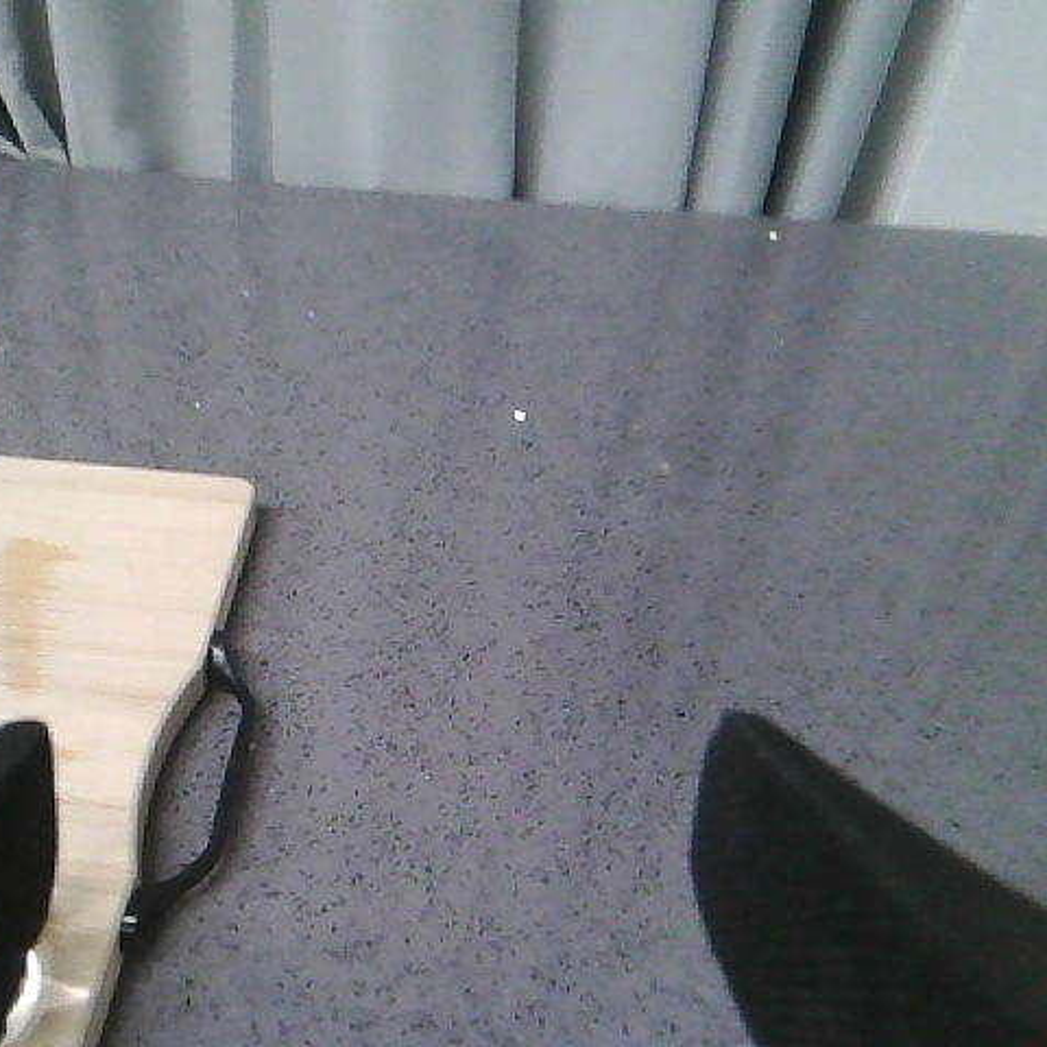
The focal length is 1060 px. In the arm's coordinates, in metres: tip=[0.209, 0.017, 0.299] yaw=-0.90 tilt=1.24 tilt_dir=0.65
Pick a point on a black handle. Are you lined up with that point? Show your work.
Black handle: pixel (201, 795)
Where the gripper would land, going straight down: below the image
Gap right in the image ~ -0.050 m
Gap up in the image ~ 0.132 m
Image right, in the arm's axes = (cos(yaw), sin(yaw)) = (cos(-0.90), sin(-0.90)) = (0.622, -0.783)
Image up, in the arm's axes = (-sin(yaw), cos(yaw)) = (0.783, 0.622)
Move = gap right * image right + gap up * image up = -0.050 * (0.622, -0.783) + 0.132 * (0.783, 0.622) = (0.072, 0.121) m
Target = tip + move = (0.209, 0.017) + (0.072, 0.121) = (0.281, 0.138) m
Distance to move = sqrt(0.072**2 + 0.121**2) = 0.141 m
Lined up (within 0.02 m)? 0.141 >= 0.02, so no
